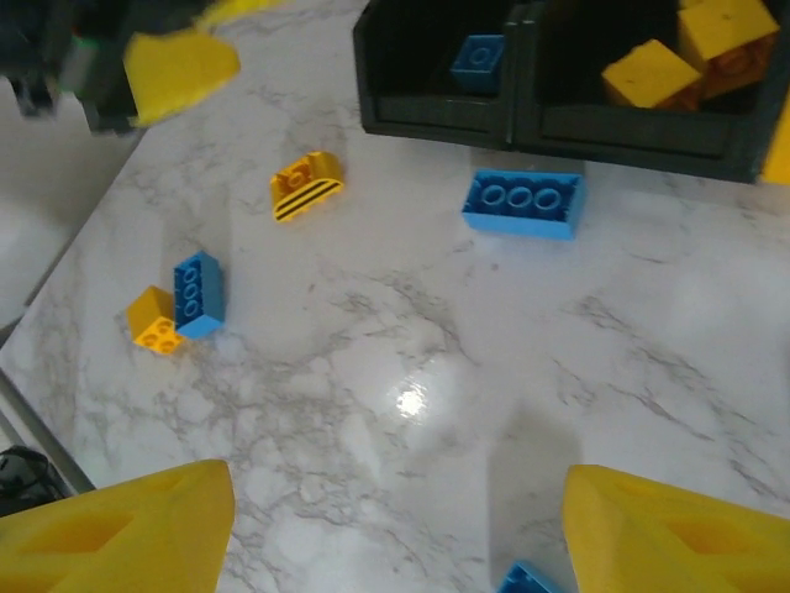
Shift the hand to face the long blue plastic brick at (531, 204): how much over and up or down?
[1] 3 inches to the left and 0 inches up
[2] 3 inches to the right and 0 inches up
2
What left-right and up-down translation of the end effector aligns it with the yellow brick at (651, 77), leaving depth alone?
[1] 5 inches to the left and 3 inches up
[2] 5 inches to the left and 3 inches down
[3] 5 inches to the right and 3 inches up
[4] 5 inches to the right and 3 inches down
3
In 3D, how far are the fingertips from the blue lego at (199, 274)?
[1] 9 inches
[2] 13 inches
2
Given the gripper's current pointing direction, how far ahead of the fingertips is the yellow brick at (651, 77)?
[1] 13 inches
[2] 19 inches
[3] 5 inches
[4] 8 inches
4
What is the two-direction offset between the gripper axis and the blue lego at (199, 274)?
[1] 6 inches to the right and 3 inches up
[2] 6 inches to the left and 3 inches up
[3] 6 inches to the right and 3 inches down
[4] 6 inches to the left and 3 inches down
4
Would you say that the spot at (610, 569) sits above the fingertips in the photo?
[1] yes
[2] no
2
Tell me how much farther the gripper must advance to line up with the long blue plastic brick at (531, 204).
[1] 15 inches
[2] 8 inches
2
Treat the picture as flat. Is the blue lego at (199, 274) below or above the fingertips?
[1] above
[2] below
1
